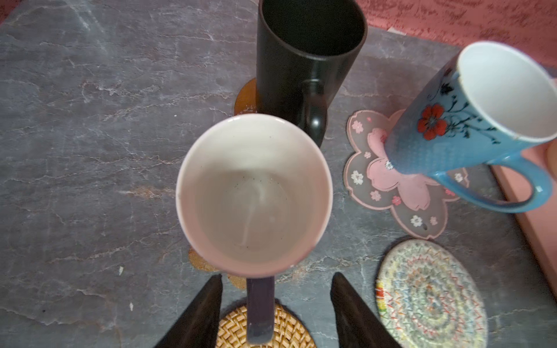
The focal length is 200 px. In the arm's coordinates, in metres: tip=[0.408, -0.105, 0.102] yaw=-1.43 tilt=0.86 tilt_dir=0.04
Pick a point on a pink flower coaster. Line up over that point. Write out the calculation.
Pink flower coaster: pixel (381, 189)
Spot straight below the gripper: (273, 283)
Error right in the image ~ 0.130 m
Error up in the image ~ 0.076 m
Image right, in the arm's axes = (cos(yaw), sin(yaw)) = (cos(-1.43), sin(-1.43)) = (0.140, -0.990)
Image up, in the arm's axes = (-sin(yaw), cos(yaw)) = (0.990, 0.140)
Move = error right * image right + error up * image up = 0.130 * (0.140, -0.990) + 0.076 * (0.990, 0.140) = (0.093, -0.118) m
New position = tip + move = (0.408, -0.105) + (0.093, -0.118) = (0.501, -0.223) m
Length of the move = sqrt(0.093**2 + (-0.118)**2) = 0.150 m
Already lined up (within 0.02 m)? 0.150 >= 0.02, so no
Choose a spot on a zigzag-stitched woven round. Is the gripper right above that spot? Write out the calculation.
Zigzag-stitched woven round: pixel (430, 303)
Spot straight below the gripper: (273, 283)
Error right in the image ~ 0.154 m
Error up in the image ~ -0.027 m
Image right, in the arm's axes = (cos(yaw), sin(yaw)) = (cos(-1.43), sin(-1.43)) = (0.140, -0.990)
Image up, in the arm's axes = (-sin(yaw), cos(yaw)) = (0.990, 0.140)
Move = error right * image right + error up * image up = 0.154 * (0.140, -0.990) + (-0.027) * (0.990, 0.140) = (-0.005, -0.156) m
New position = tip + move = (0.408, -0.105) + (-0.005, -0.156) = (0.403, -0.261) m
Length of the move = sqrt((-0.005)**2 + (-0.156)**2) = 0.156 m
Lined up (within 0.02 m)? 0.156 >= 0.02, so no
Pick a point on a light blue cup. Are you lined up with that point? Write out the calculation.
Light blue cup: pixel (482, 112)
Spot straight below the gripper: (273, 283)
Error right in the image ~ 0.136 m
Error up in the image ~ 0.092 m
Image right, in the arm's axes = (cos(yaw), sin(yaw)) = (cos(-1.43), sin(-1.43)) = (0.140, -0.990)
Image up, in the arm's axes = (-sin(yaw), cos(yaw)) = (0.990, 0.140)
Move = error right * image right + error up * image up = 0.136 * (0.140, -0.990) + 0.092 * (0.990, 0.140) = (0.110, -0.122) m
New position = tip + move = (0.408, -0.105) + (0.110, -0.122) = (0.518, -0.227) m
Length of the move = sqrt(0.110**2 + (-0.122)**2) = 0.164 m
Lined up (within 0.02 m)? 0.164 >= 0.02, so no
